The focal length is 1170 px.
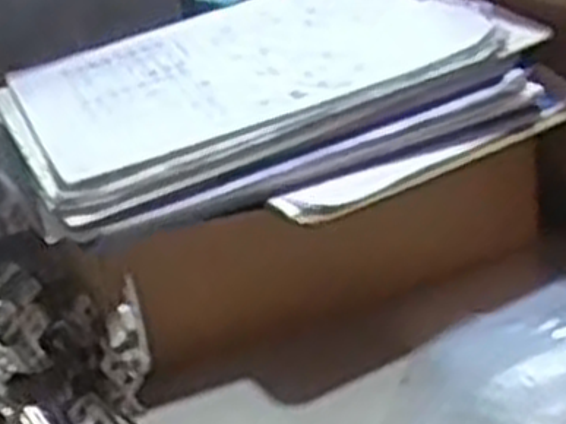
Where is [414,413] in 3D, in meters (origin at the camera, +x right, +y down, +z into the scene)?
(0.073, 0.112, 0.653)

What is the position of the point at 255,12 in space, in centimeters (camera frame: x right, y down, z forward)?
(-2.1, -14.9, 87.4)

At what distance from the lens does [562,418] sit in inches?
24.45

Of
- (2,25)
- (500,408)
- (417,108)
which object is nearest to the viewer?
(500,408)

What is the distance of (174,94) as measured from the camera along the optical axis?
0.763 metres

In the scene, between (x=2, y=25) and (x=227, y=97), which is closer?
(x=227, y=97)

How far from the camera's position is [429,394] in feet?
2.179

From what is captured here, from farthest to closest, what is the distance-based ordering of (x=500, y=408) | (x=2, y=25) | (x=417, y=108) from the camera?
(x=2, y=25), (x=417, y=108), (x=500, y=408)

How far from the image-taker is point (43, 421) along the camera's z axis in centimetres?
66.9

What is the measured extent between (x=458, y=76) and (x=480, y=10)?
61 mm

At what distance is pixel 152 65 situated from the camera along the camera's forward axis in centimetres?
80.5

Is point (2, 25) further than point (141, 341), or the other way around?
point (2, 25)

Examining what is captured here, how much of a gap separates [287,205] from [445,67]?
14.0 centimetres

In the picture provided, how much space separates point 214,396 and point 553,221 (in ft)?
0.906

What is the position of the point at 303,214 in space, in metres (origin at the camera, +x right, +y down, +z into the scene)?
(0.012, 0.001, 0.657)

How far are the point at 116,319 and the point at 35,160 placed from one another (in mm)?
124

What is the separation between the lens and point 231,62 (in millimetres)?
789

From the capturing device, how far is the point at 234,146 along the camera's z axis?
68.3 centimetres

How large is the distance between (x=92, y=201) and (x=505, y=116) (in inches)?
10.08

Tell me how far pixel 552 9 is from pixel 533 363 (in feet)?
0.866

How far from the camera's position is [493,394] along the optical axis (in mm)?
651

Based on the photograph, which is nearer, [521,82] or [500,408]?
[500,408]

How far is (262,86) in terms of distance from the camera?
745 millimetres
